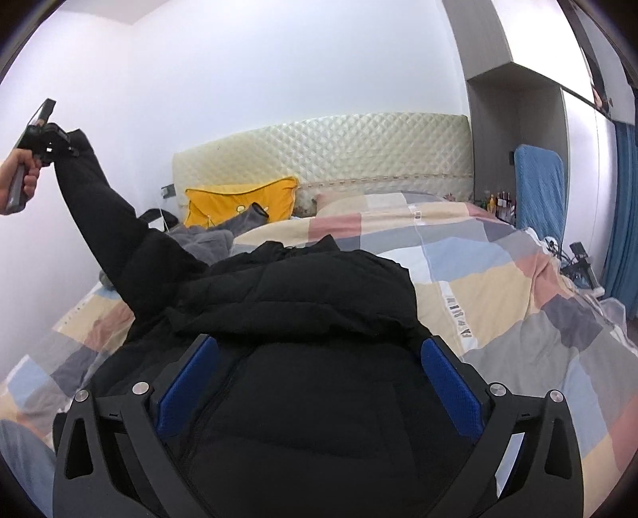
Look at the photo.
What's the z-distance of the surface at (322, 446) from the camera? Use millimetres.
It's 162 millimetres away.
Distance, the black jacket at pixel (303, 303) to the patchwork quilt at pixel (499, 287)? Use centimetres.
The distance is about 42.7 centimetres.
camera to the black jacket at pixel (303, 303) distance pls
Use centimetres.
Depth: 32.9 centimetres.
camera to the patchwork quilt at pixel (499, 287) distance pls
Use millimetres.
Estimated at 426 millimetres.
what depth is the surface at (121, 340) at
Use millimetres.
Estimated at 403 millimetres.
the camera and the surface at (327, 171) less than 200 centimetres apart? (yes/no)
Yes
